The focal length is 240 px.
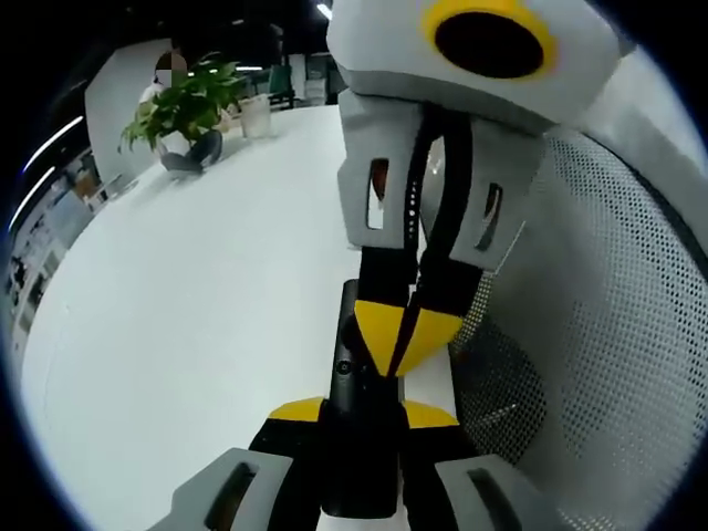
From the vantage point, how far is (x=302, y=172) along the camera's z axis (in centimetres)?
35.1

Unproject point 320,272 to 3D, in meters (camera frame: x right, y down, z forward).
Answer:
(-0.040, -0.010, 0.205)

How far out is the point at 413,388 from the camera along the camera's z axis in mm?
141

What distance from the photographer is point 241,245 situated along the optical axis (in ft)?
0.755

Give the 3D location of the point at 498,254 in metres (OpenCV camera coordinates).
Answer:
(0.058, -0.013, 0.089)

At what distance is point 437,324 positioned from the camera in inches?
4.19

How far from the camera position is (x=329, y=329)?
0.556ft

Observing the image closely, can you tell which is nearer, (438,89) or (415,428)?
(438,89)

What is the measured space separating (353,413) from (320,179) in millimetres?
320

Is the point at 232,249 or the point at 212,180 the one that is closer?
the point at 232,249

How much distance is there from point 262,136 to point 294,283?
1.913ft

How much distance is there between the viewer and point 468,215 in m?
0.084

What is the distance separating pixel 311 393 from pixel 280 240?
161 millimetres

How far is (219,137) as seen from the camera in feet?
1.335

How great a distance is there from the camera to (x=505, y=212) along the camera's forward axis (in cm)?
8.1

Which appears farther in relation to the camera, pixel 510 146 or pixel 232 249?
pixel 232 249

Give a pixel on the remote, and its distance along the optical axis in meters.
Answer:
(360,443), 0.096 meters

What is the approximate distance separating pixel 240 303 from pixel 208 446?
0.122 meters
